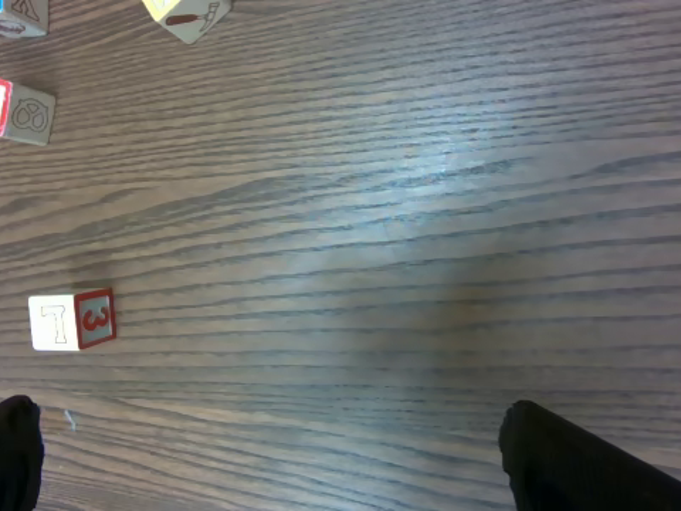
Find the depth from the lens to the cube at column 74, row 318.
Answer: Its depth is about 9.2 inches.
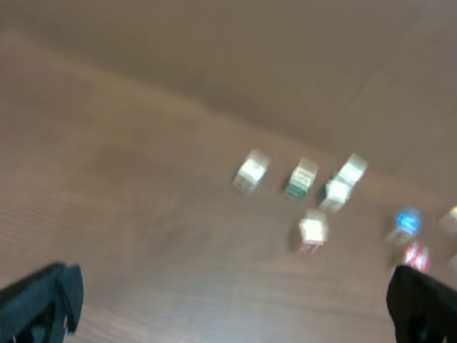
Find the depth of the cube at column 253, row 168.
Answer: Its depth is about 17.5 inches.
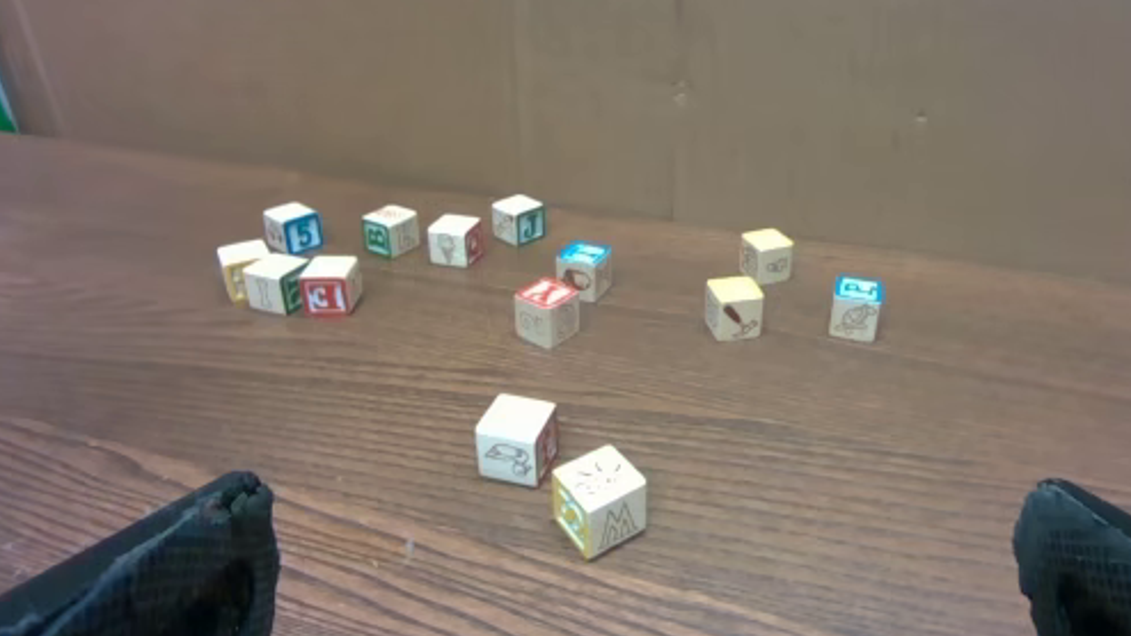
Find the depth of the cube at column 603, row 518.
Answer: Its depth is about 12.3 inches.
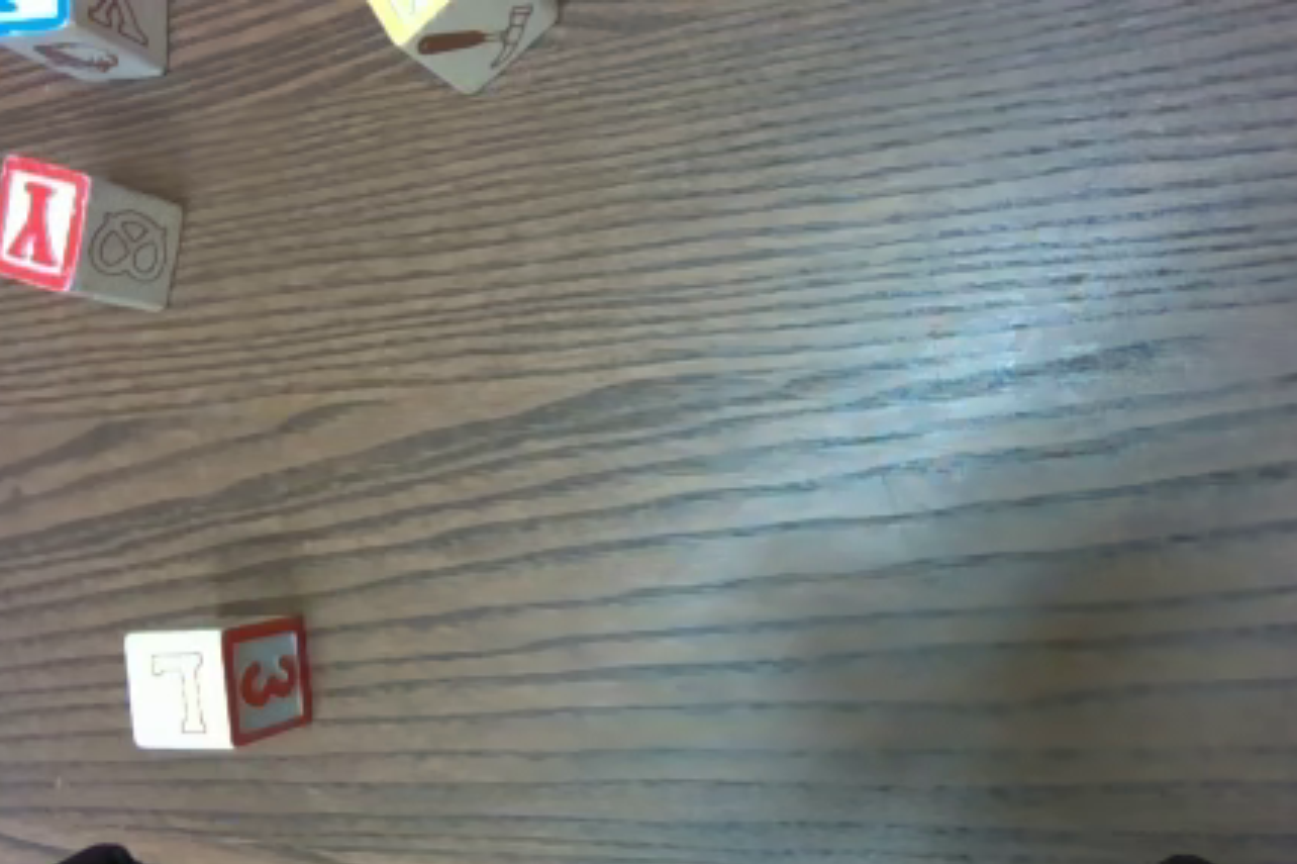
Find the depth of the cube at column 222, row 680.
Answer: Its depth is about 9.2 inches.
